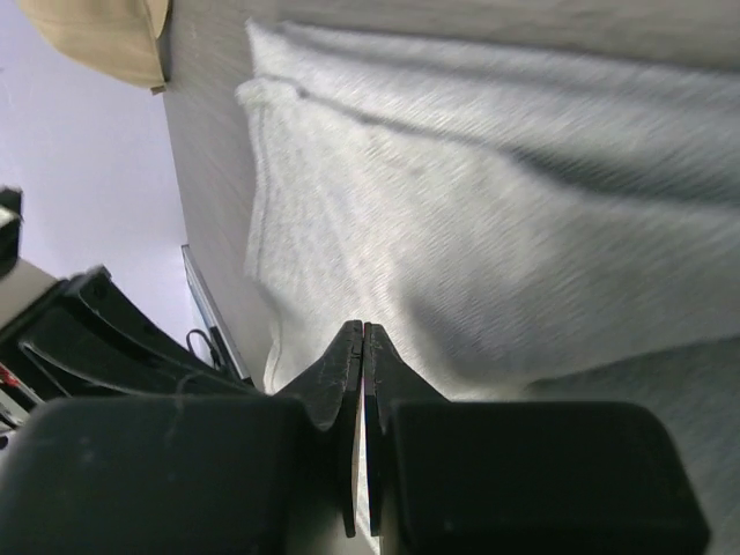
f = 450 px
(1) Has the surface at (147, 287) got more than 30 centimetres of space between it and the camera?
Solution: yes
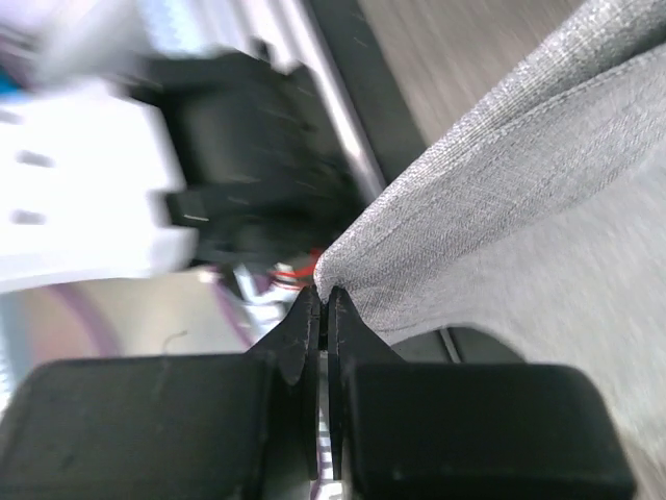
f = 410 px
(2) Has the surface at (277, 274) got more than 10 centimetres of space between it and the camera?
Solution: yes
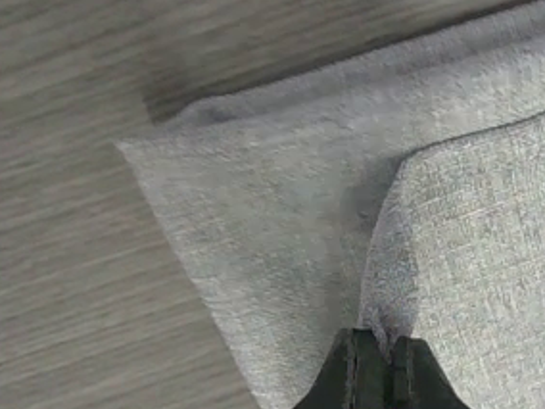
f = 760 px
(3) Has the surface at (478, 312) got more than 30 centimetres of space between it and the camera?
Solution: no
